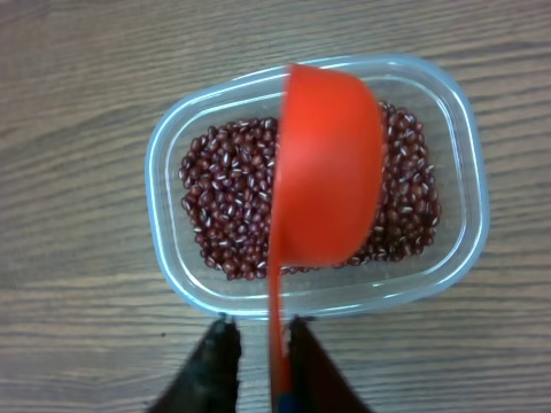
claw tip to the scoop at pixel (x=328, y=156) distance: 49 mm
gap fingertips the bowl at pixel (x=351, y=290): 92 mm
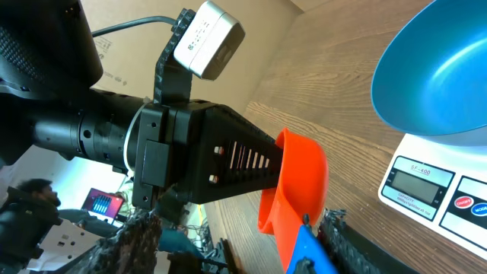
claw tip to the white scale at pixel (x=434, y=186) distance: 265 mm
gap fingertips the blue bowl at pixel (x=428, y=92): 306 mm
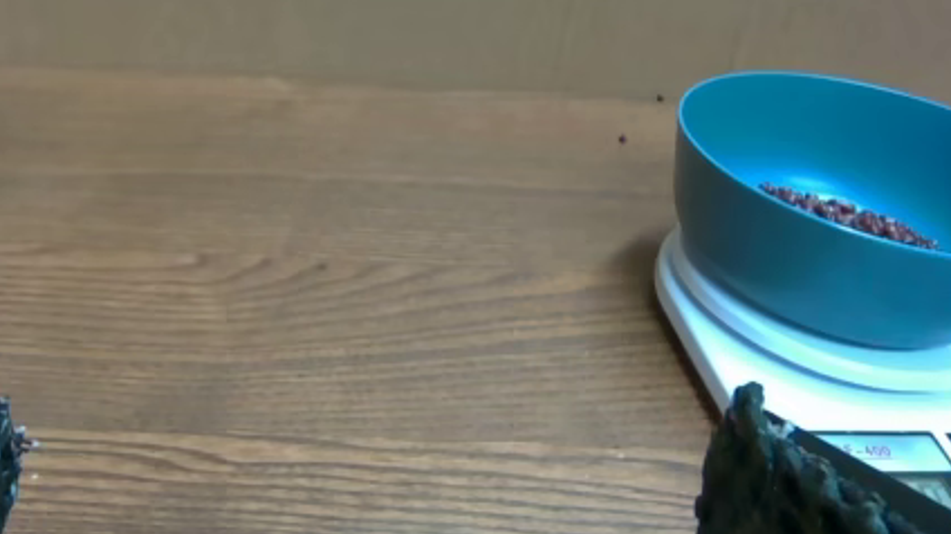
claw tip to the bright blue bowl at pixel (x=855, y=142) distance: 399 mm
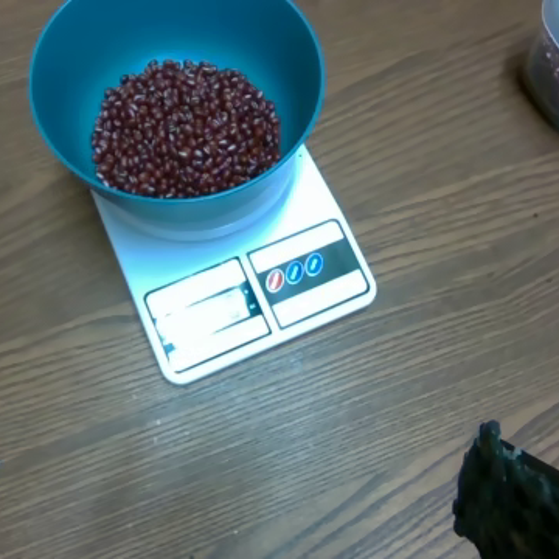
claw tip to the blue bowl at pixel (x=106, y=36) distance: 310 mm
